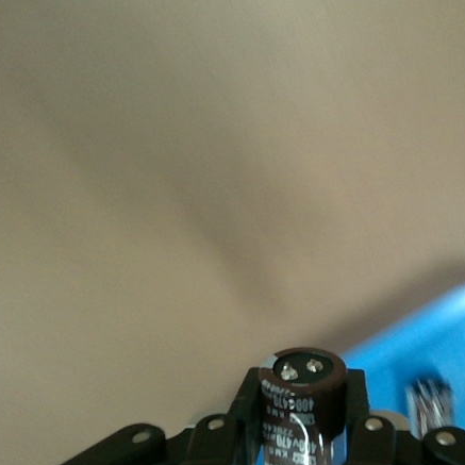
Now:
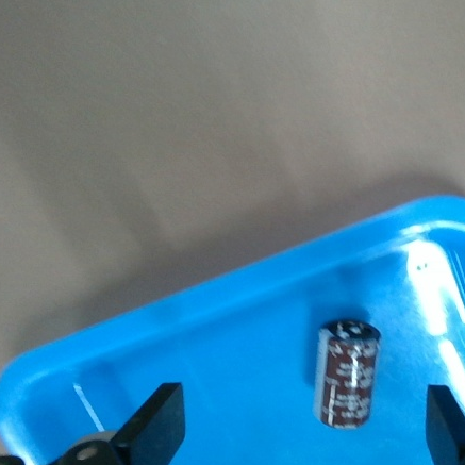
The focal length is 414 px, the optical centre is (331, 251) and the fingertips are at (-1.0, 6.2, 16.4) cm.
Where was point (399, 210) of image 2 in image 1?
[447, 296]
